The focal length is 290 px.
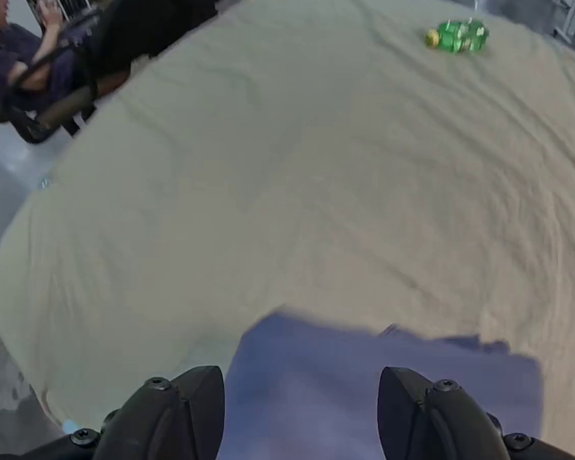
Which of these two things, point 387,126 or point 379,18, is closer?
point 387,126

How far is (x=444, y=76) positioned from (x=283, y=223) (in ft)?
1.025

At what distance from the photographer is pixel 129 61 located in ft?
2.088

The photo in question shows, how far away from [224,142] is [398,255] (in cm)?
21.7

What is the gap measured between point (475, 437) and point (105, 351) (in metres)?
0.278

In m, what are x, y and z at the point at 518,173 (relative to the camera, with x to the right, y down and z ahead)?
(0.238, -0.062, 0.235)

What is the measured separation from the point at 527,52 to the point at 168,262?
2.317ft

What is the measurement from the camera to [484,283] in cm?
19.1

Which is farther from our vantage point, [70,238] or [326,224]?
[70,238]

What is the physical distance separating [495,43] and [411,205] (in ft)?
1.560

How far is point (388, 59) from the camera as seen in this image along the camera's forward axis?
1.188 feet

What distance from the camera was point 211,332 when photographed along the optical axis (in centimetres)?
21.0

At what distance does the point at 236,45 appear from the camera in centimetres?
45.0

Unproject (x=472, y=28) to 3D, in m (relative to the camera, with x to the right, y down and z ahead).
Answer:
(0.315, -0.357, 0.357)

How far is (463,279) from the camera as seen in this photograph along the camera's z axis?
0.645 feet

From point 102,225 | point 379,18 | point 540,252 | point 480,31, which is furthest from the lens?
point 379,18

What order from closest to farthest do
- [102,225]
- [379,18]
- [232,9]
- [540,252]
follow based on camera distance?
1. [540,252]
2. [102,225]
3. [379,18]
4. [232,9]

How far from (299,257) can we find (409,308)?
93mm

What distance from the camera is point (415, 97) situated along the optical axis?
0.308 metres

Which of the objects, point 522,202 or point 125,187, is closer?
point 522,202

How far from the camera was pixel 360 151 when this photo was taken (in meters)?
0.274

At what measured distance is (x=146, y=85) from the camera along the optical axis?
0.432 m

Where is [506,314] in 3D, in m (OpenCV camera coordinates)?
(0.169, 0.064, 0.176)
